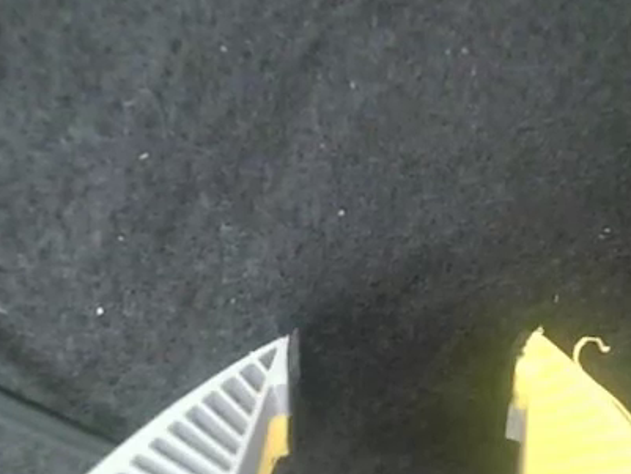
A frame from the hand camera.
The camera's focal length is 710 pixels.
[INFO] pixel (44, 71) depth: 11.8 cm
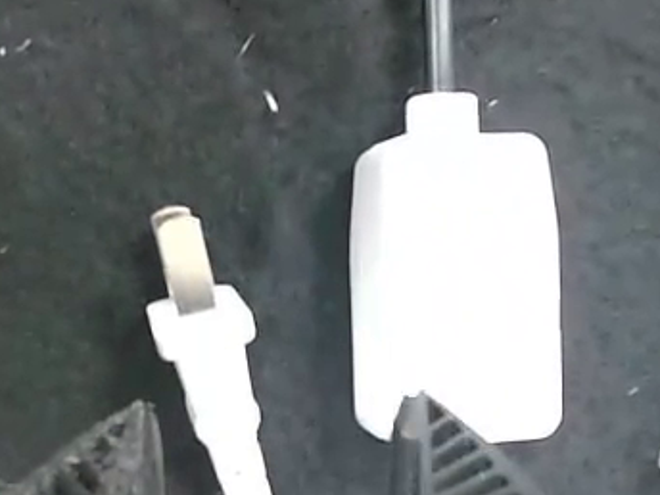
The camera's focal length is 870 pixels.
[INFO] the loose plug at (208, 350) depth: 12.2 cm
